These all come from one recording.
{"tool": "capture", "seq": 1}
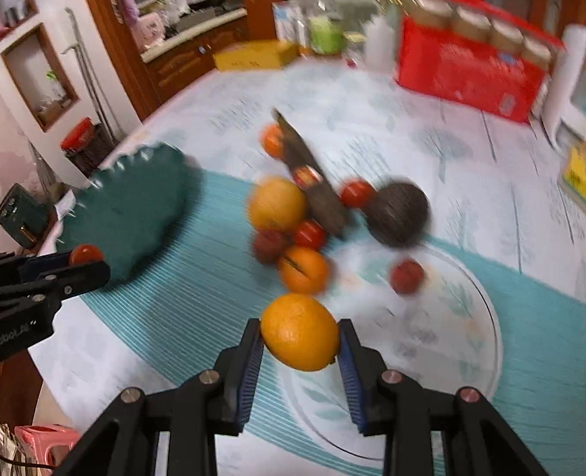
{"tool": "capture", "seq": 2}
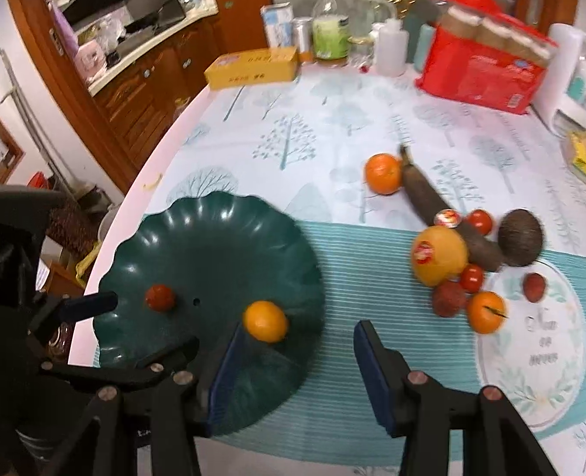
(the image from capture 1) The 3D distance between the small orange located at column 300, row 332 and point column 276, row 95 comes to 44.8 cm.
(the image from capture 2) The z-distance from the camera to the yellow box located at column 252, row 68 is 44.4 cm.
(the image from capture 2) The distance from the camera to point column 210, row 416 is 6.3 cm.
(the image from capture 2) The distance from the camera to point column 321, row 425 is 17.6 cm.
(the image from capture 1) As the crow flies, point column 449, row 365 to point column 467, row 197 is 19.4 cm.
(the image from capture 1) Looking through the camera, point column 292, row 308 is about 10.4 cm away.
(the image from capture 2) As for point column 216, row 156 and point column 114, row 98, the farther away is point column 114, row 98.
